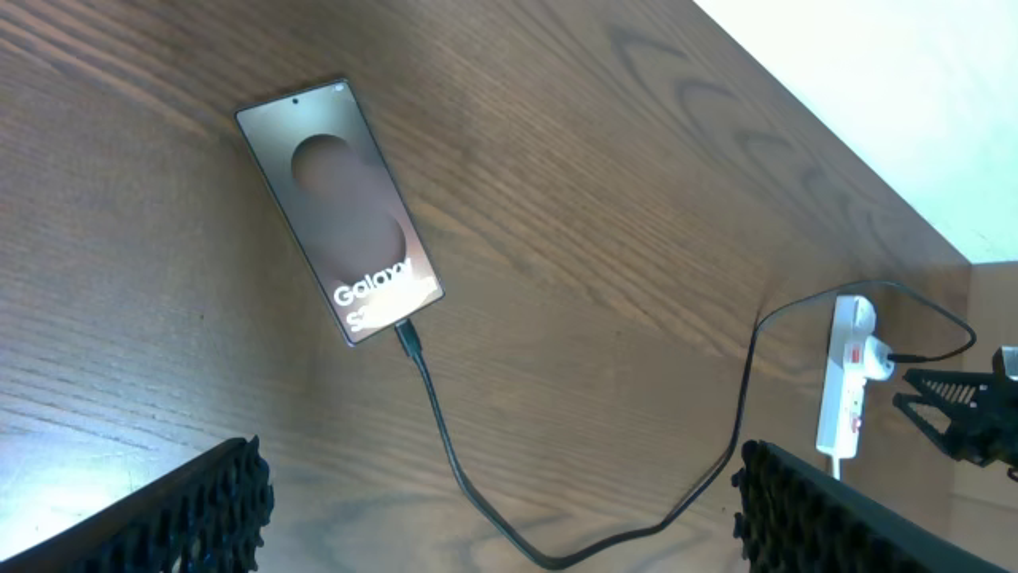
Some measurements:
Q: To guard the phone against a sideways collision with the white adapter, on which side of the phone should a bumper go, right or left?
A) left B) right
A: B
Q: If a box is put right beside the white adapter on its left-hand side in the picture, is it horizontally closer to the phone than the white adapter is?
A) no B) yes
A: B
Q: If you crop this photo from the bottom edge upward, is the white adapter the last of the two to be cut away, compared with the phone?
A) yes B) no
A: B
